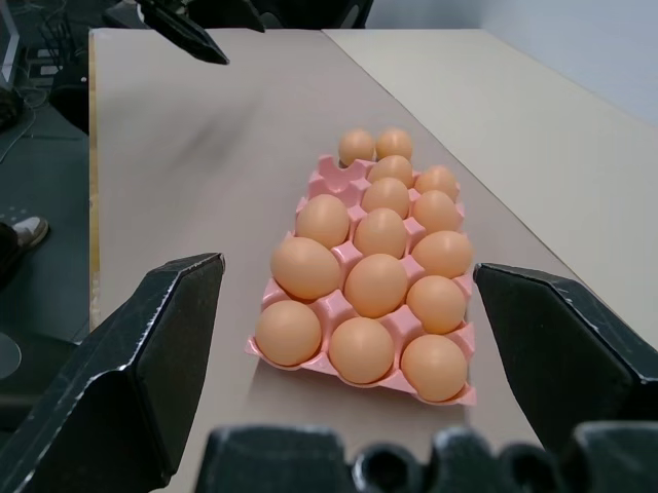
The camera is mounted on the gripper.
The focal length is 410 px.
Prompt: Which is the far one, point <312, 288> or point <242, 226>? Answer in a sentence.
Response: Point <242, 226>, it's more distant.

Prompt: What's the z-distance of point <325, 253> from the camera? Tell me briefly.
Response: 269 millimetres, roughly.

Prompt: Estimate the camera's range to point <220, 201>. Answer in a sentence.
Response: It's 369 millimetres away.

Prompt: Which is closer to the camera if you compare point <595, 281> and point <197, 119>? Tell me briefly.
Response: Going with point <595, 281>.

Prompt: Depth of point <589, 272> from the viewer? Answer in a sentence.
Response: It's roughly 345 millimetres from the lens.

Prompt: So how far is point <312, 288> from point <242, 226>? Tell me briefly.
Response: Estimated: 117 millimetres.

Prompt: Please estimate how far point <589, 272> lies from point <595, 281>. Answer in a sentence.
Response: It comes to 11 millimetres.

